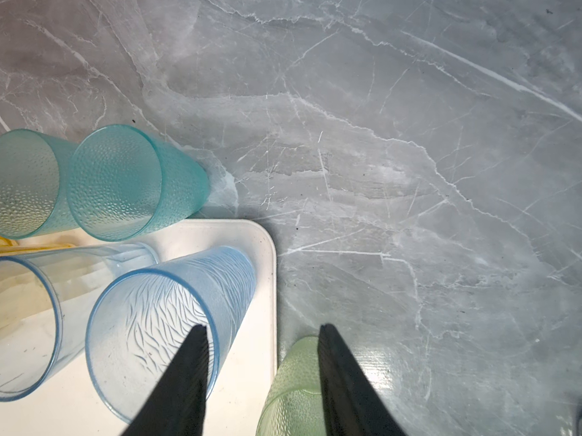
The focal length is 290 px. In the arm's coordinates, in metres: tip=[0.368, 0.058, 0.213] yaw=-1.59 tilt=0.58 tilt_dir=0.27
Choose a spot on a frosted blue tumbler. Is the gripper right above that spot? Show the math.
Frosted blue tumbler: pixel (194, 289)
Going straight down, the gripper lands at: (300, 246)
Error right in the image ~ -0.051 m
Error up in the image ~ -0.003 m
Image right, in the arm's axes = (cos(yaw), sin(yaw)) = (cos(-1.59), sin(-1.59)) = (-0.019, -1.000)
Image up, in the arm's axes = (-sin(yaw), cos(yaw)) = (1.000, -0.019)
Move = error right * image right + error up * image up = -0.051 * (-0.019, -1.000) + (-0.003) * (1.000, -0.019) = (-0.002, 0.051) m
New position = tip + move = (0.368, 0.058) + (-0.002, 0.051) = (0.366, 0.109) m
Distance to move = sqrt((-0.002)**2 + 0.051**2) = 0.051 m
Lined up (within 0.02 m)? 0.051 >= 0.02, so no
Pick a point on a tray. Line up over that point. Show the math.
Tray: pixel (62, 409)
Going straight down, the gripper lands at: (300, 246)
Error right in the image ~ -0.272 m
Error up in the image ~ -0.175 m
Image right, in the arm's axes = (cos(yaw), sin(yaw)) = (cos(-1.59), sin(-1.59)) = (-0.019, -1.000)
Image up, in the arm's axes = (-sin(yaw), cos(yaw)) = (1.000, -0.019)
Move = error right * image right + error up * image up = -0.272 * (-0.019, -1.000) + (-0.175) * (1.000, -0.019) = (-0.170, 0.275) m
New position = tip + move = (0.368, 0.058) + (-0.170, 0.275) = (0.198, 0.333) m
Distance to move = sqrt((-0.170)**2 + 0.275**2) = 0.323 m
Lined up to begin with (within 0.02 m)? 0.323 >= 0.02, so no
